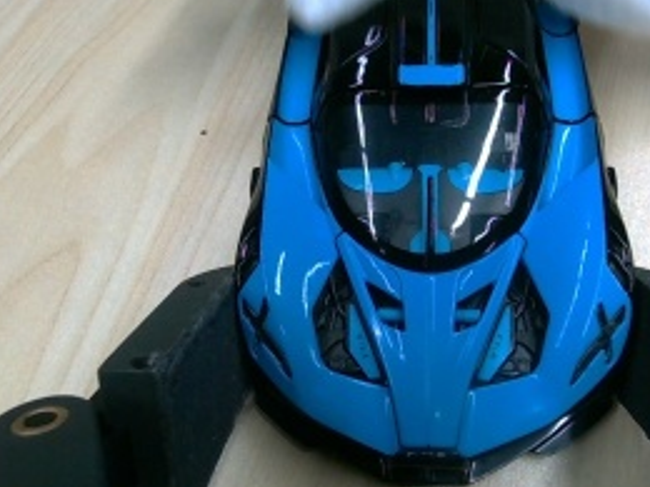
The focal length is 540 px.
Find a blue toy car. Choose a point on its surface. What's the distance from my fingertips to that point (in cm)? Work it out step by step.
Where the fingertips would meet: at (428, 300), depth ≈ 11.4 cm
Blue toy car: at (436, 258), depth ≈ 8.3 cm
Forward = object depth - fingertip depth = 8.3 - 11.4 = -3.1 cm
Right of the fingertips ≈ -0.1 cm
Down from the fingertips ≈ -0.8 cm
Total distance = sqrt(forward^2 + right^2 + down^2) = sqrt((-3.1)^2 + (-0.1)^2 + (-0.8)^2) = 3.2 cm
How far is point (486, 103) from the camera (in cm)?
9.0
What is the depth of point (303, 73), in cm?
9.6
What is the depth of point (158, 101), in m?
0.141
